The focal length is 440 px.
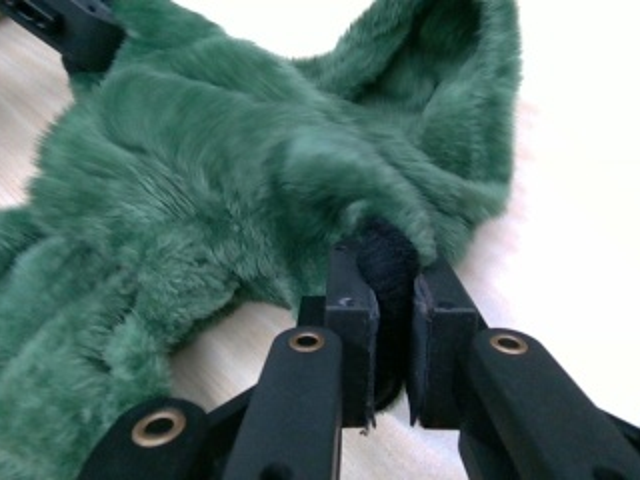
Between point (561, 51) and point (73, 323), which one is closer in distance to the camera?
point (73, 323)

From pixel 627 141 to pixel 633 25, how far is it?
9.7 cm

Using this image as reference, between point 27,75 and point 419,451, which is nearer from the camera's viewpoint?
point 419,451

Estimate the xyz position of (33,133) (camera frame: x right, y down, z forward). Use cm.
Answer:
(-14.7, -5.5, 22.8)

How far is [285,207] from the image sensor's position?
9.6 cm

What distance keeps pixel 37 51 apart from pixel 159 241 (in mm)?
238

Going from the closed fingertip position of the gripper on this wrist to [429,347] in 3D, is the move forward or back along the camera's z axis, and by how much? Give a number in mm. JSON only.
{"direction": "back", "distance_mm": 40}

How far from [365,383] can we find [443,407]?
0.57 inches

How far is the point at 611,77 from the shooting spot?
21.6 centimetres

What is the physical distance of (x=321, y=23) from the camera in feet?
0.85

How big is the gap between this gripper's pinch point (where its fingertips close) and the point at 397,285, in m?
0.03

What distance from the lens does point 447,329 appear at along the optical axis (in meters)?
0.07

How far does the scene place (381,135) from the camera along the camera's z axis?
120 mm

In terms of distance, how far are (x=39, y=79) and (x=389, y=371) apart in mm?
270

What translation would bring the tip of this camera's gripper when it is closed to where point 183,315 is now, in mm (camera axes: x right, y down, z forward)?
(-49, 13, 2)

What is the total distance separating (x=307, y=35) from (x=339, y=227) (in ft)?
0.66

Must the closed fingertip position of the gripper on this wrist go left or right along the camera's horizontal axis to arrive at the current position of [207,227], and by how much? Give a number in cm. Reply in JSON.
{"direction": "left", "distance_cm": 4.2}

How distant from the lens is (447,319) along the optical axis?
71 mm

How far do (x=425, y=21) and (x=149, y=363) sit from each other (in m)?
0.16

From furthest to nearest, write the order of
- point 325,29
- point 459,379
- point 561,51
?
point 325,29 > point 561,51 > point 459,379

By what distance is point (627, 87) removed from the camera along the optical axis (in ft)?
0.69

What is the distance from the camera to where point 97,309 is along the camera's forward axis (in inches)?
4.25

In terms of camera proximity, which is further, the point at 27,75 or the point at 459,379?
the point at 27,75

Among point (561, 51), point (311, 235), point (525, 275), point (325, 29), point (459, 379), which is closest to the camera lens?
point (459, 379)

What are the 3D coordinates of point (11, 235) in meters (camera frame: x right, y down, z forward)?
(-0.085, -0.001, 0.123)

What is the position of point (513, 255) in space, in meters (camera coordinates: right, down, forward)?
(0.075, 0.006, 0.166)

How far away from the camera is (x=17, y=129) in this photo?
23.2 cm
